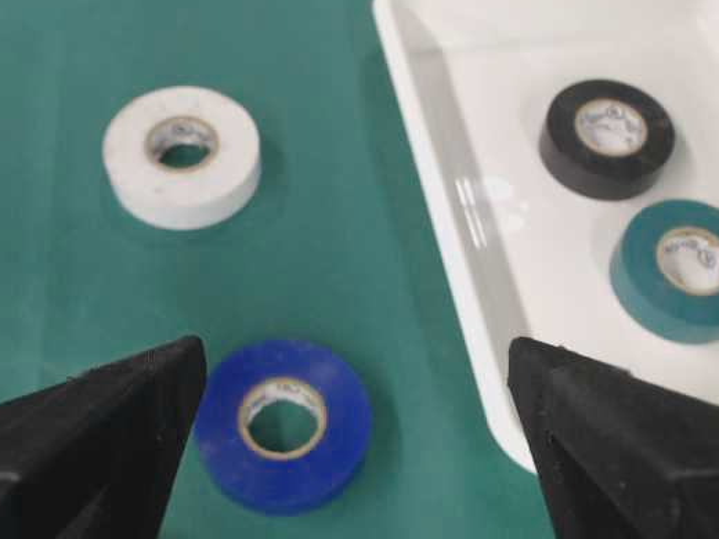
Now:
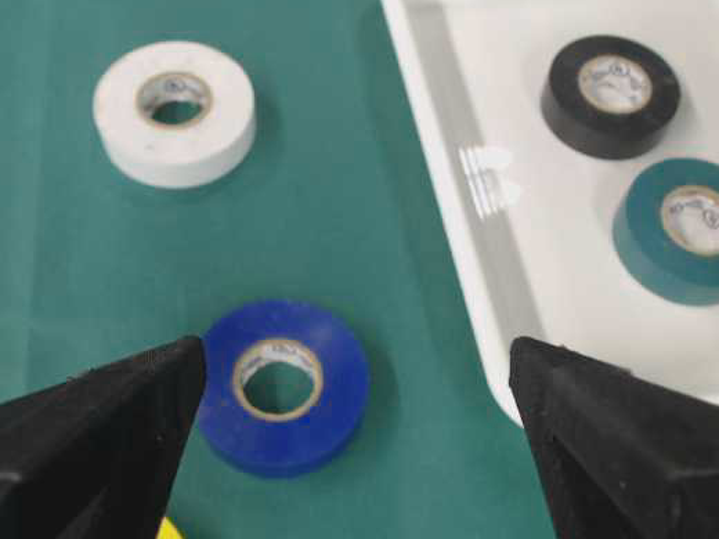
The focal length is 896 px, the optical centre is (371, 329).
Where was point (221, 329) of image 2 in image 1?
[227, 369]
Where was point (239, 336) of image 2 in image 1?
[245, 377]
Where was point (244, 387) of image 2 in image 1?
[248, 426]
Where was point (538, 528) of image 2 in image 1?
out of view
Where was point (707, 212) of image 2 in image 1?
[702, 252]
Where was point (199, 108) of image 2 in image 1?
[206, 151]
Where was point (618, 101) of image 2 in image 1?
[614, 143]
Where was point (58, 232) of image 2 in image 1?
[68, 273]
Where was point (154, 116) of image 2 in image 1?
[162, 160]
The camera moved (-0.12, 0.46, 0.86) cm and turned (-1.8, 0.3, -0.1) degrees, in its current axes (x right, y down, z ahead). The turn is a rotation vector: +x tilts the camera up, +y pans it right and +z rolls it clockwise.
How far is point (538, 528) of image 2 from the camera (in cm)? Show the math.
Match in image 1: out of view, so can't triangulate
Depth ≈ 36.7 cm
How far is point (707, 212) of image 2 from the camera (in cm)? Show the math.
Match in image 1: (702, 252)
Lens distortion: small
Corrected for the turn = (702, 252) rotated by (1.8, -0.3, 0.1) degrees = (698, 224)
Shift in y = 224 - 212 = 12 px
Pixels from centre = 224 - 329 = -105 px
Depth = (focal length * move down - pixels from centre * move ahead) / shift = (896 * 0.46 - (-105) * 0.86) / 12 = (412.16 - (-90.3)) / 12 = 502.46 / 12 = 41.9 cm
